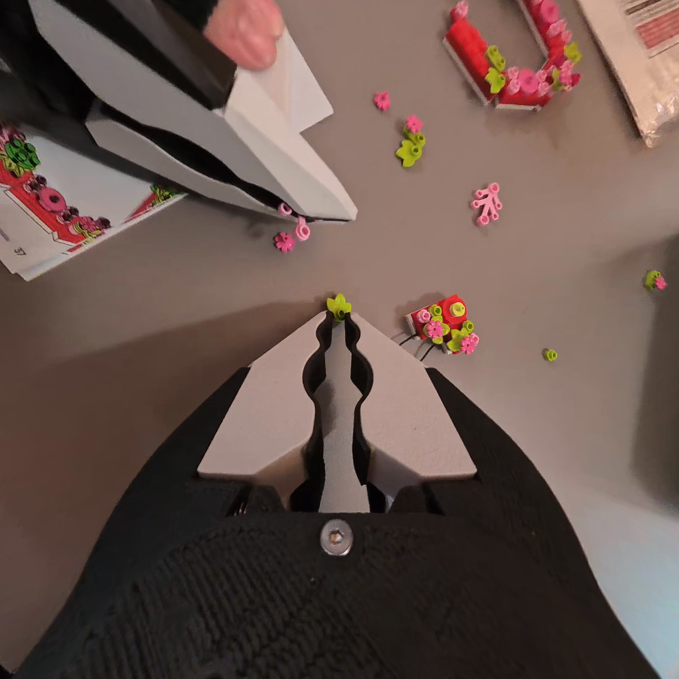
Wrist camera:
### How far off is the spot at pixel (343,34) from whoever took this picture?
It's roughly 166 millimetres from the lens.

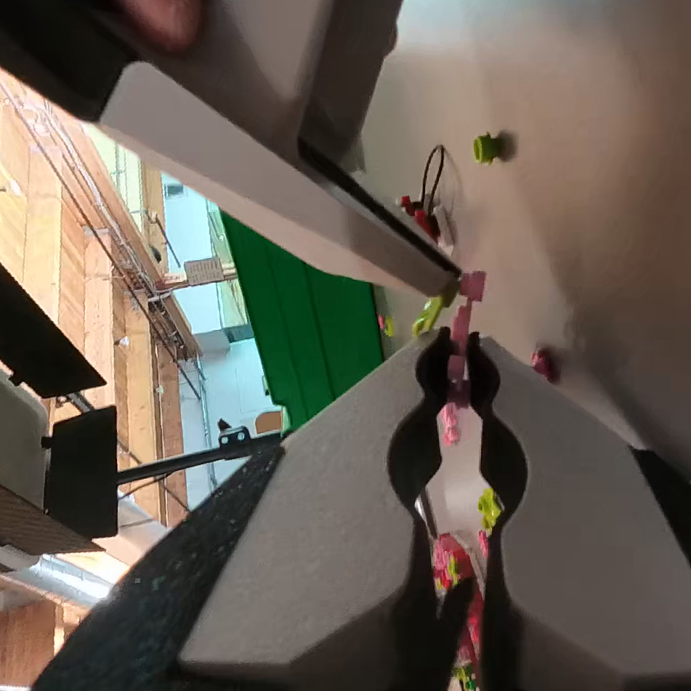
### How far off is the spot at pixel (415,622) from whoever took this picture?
It's roughly 71 millimetres from the lens.

